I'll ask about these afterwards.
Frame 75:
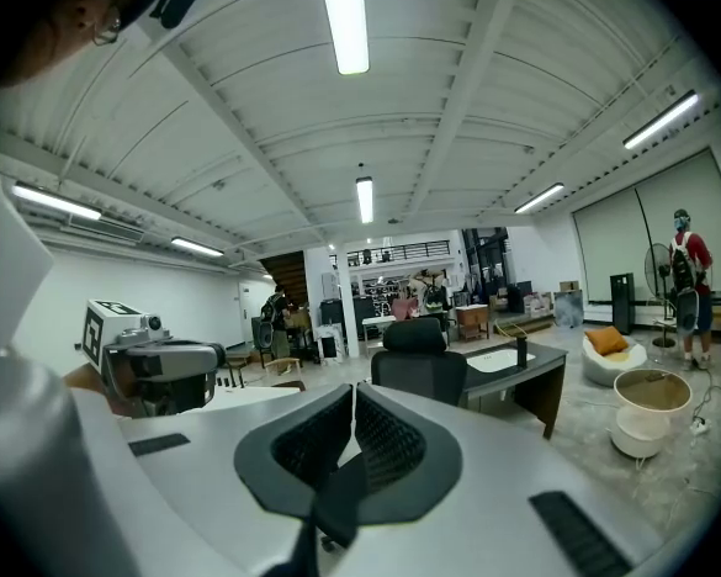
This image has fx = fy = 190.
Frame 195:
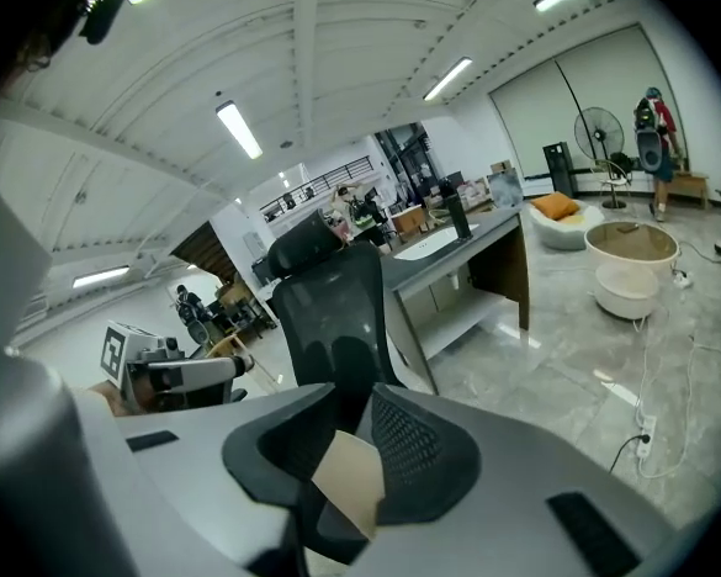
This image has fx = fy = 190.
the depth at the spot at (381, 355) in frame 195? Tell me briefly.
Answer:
Close to 0.54 m.
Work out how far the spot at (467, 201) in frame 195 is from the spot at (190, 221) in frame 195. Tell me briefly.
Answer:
Straight line: 6.45 m.
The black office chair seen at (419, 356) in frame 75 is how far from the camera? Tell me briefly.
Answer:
Somewhere near 0.94 m.
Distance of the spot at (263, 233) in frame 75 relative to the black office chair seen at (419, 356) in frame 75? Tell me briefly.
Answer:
Roughly 4.07 m in a straight line.
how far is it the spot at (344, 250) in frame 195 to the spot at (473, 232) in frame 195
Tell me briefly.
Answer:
Roughly 0.57 m in a straight line.
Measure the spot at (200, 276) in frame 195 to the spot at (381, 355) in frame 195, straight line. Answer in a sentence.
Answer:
They're about 7.06 m apart.
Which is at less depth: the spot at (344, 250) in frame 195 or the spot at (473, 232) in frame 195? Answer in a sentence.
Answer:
The closer one is the spot at (344, 250) in frame 195.
